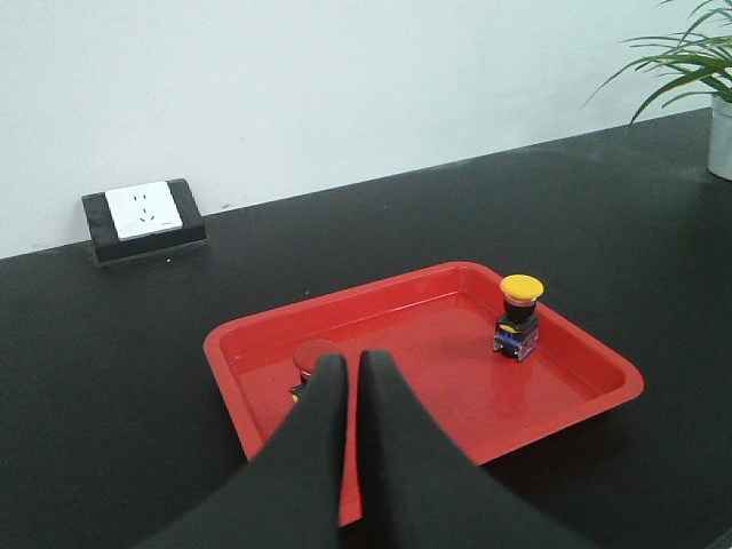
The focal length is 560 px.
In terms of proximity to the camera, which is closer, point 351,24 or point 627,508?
point 627,508

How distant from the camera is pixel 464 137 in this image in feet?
3.64

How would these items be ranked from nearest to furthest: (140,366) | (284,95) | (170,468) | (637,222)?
(170,468), (140,366), (637,222), (284,95)

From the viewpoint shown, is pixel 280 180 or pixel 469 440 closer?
pixel 469 440

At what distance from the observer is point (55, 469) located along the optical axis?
1.494 feet

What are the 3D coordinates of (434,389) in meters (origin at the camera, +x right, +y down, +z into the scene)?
(0.071, 0.126, 0.515)

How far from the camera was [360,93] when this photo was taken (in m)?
0.96

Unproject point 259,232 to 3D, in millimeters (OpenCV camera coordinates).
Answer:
(-145, -26, 849)

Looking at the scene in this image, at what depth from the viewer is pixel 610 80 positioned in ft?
4.04

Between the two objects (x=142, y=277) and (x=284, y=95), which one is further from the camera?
(x=284, y=95)

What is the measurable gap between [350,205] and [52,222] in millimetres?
443

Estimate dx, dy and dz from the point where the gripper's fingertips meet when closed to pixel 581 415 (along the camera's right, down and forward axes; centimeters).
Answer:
(17.4, 9.8, 32.0)

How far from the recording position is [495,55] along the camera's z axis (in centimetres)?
106.3

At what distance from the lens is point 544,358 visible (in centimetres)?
55.0

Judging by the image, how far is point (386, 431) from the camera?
86 millimetres

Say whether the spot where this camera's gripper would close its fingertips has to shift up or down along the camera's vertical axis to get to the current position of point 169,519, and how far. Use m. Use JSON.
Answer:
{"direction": "down", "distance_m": 0.164}

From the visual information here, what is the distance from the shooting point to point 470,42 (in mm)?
1026

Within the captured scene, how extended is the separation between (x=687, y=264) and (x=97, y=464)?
69.3cm

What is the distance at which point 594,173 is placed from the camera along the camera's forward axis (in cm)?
102.4

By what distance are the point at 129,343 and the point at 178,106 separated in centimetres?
38.4

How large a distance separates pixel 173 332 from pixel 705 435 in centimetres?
51.3

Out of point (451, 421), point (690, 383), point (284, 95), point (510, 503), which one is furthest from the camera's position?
point (284, 95)

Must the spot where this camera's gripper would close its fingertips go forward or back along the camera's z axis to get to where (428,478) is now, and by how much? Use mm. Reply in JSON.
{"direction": "back", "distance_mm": 47}

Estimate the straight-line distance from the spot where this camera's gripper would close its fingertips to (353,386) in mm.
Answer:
412

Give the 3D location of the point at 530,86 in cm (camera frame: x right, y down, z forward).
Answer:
(34.8, -32.7, 113.6)

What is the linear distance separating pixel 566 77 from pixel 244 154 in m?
0.70

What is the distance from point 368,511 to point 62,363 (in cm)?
56.8
